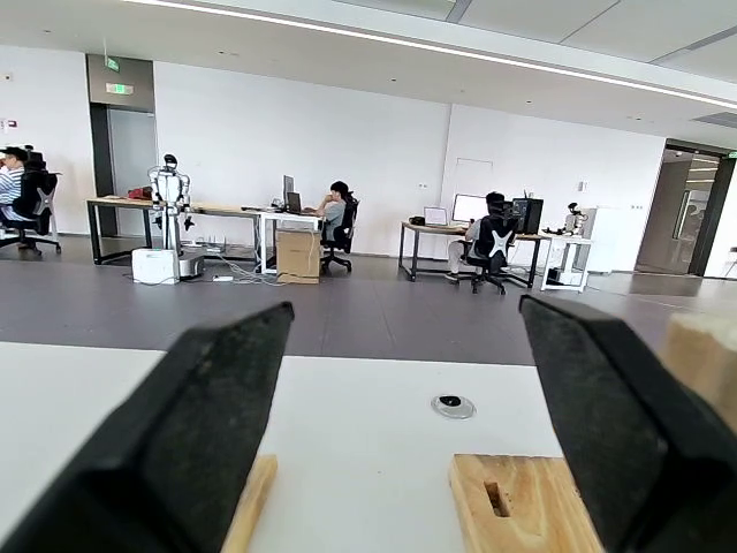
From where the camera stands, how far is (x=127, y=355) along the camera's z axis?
496 millimetres

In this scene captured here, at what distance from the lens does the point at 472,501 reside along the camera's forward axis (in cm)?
28.9

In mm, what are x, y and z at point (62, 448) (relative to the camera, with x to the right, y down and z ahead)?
(-302, 144, 322)

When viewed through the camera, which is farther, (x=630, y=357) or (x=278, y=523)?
(x=278, y=523)

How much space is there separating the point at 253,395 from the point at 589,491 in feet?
0.23

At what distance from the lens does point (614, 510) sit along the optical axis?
0.06m

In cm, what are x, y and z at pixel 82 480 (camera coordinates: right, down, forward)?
(-3.9, 2.4, 4.4)

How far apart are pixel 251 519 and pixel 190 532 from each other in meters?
0.26

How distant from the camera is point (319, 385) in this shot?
478 millimetres

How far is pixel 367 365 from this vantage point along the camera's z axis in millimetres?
548

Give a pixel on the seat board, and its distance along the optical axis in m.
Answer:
[524,507], 0.286 m

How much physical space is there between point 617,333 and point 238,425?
2.97 inches

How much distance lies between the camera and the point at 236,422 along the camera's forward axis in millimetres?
70

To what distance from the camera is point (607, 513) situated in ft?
0.20

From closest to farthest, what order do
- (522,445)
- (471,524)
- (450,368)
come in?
(471,524) → (522,445) → (450,368)

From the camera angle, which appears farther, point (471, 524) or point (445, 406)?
point (445, 406)

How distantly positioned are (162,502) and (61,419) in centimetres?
44.3

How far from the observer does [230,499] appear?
0.07 meters
